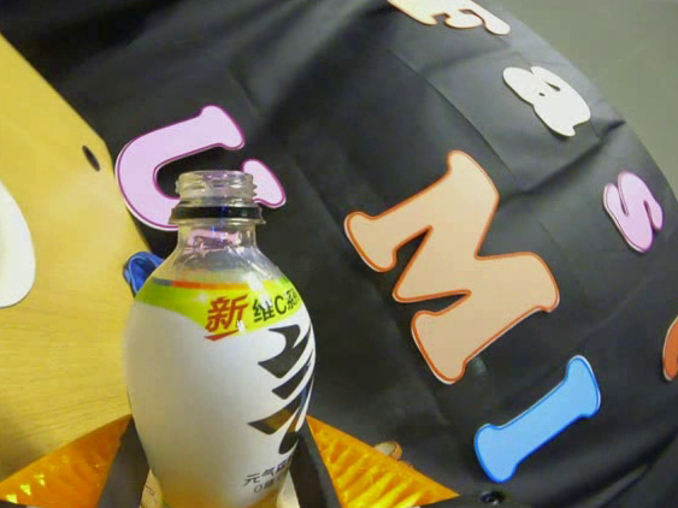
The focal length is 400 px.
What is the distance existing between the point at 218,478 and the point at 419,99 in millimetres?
805

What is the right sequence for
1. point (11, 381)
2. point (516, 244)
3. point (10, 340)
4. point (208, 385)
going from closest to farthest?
point (208, 385), point (11, 381), point (10, 340), point (516, 244)

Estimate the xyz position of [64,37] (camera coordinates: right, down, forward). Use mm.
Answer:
(-533, -537, 534)

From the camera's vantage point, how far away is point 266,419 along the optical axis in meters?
0.10

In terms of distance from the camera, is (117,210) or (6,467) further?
(117,210)

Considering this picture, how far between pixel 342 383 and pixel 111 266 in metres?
0.41

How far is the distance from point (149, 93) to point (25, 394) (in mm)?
755

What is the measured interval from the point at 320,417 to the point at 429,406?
0.603ft

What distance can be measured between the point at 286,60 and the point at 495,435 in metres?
0.96

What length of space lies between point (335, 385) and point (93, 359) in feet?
1.33

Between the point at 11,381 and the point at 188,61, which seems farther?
the point at 188,61

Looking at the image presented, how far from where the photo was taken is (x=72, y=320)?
11.19 inches

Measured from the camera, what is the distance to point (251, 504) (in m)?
0.11

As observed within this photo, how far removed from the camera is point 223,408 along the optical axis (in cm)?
9.4

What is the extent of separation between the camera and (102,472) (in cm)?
7.6

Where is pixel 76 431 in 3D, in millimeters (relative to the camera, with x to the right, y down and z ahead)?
(-174, 149, 198)

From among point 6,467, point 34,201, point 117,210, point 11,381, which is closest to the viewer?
point 6,467

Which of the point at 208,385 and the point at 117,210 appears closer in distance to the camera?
the point at 208,385

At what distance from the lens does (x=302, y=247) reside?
2.142ft

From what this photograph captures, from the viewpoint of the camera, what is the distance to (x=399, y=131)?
71.3cm

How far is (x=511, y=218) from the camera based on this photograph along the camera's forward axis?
0.67 meters

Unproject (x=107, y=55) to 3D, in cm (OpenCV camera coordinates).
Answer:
(-46.2, -50.0, 61.6)

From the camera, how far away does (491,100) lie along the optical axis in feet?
2.47
